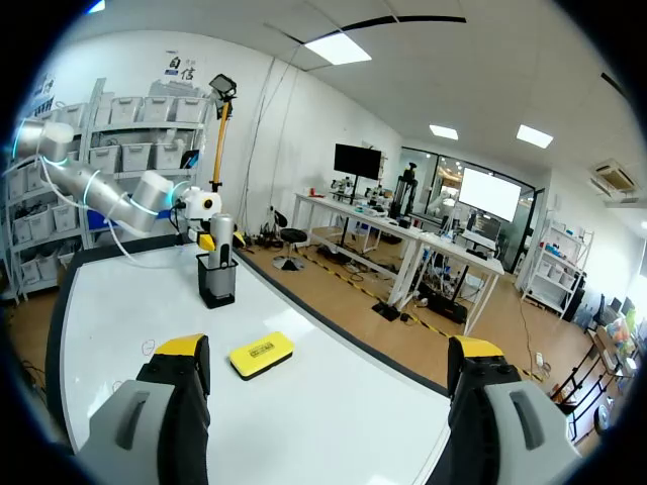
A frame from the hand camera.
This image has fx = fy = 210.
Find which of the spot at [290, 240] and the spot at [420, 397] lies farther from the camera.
The spot at [290, 240].
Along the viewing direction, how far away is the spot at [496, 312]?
2.11 m.
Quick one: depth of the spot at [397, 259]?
3.38 m.
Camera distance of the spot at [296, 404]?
0.25 m.
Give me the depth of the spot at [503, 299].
2.50 m.
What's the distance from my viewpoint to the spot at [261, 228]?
3.00 m.
